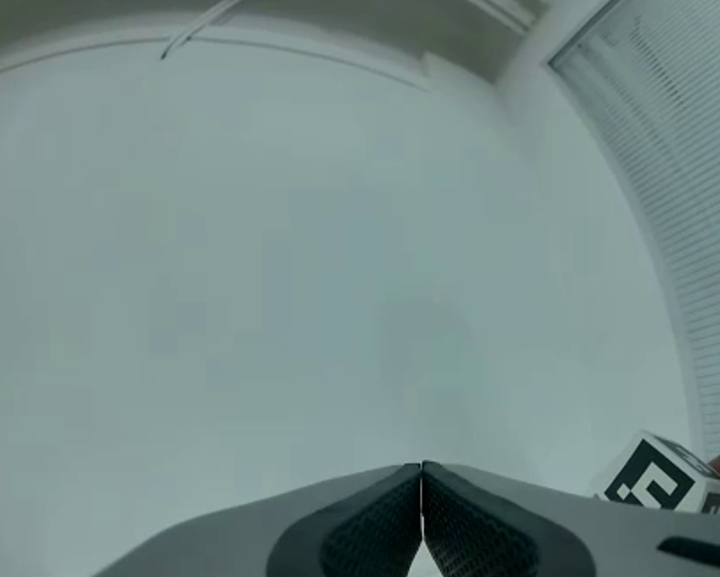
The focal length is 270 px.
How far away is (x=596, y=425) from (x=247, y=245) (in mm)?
1050

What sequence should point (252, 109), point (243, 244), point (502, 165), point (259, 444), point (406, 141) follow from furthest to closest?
1. point (502, 165)
2. point (406, 141)
3. point (252, 109)
4. point (243, 244)
5. point (259, 444)

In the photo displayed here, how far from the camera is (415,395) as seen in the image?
0.468 meters

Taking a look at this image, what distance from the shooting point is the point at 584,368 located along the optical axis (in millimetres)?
623

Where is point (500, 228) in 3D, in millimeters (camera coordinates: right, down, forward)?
(425, -197, 751)

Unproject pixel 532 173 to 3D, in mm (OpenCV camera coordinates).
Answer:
(721, -527, 983)

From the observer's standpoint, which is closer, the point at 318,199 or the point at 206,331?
the point at 206,331

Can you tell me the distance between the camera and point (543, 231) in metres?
0.828

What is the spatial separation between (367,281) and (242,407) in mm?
325

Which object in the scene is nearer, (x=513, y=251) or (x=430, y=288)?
(x=430, y=288)

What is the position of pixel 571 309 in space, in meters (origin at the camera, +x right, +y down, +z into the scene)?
(0.690, 0.052, 0.710)

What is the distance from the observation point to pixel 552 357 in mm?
602

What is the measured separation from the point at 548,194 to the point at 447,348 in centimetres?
85.4

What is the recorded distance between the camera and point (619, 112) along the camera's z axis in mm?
612

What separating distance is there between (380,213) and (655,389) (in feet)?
2.910

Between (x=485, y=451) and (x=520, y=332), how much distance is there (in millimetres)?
320

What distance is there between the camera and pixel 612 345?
1.894 ft

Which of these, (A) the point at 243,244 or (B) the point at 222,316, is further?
(A) the point at 243,244

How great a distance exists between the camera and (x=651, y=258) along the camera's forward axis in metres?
0.507

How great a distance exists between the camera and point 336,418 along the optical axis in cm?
41.9

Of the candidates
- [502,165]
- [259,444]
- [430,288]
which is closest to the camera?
[259,444]

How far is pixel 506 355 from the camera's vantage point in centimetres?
56.0

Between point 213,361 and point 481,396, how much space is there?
1.706 ft
